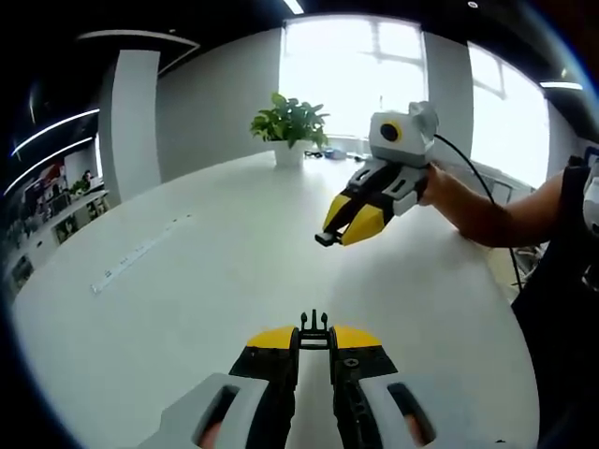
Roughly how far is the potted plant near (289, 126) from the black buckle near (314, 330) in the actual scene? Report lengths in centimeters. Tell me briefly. Just about 82.3 cm.
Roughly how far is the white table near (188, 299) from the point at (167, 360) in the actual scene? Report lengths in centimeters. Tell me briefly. Just about 8.1 cm.
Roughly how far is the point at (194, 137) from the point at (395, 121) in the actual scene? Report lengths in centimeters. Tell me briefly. Just about 303.3 cm.
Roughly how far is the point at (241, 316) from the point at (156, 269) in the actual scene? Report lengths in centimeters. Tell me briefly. Just about 16.8 cm.
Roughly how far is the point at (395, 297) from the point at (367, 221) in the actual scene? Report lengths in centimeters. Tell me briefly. Just about 9.3 cm.
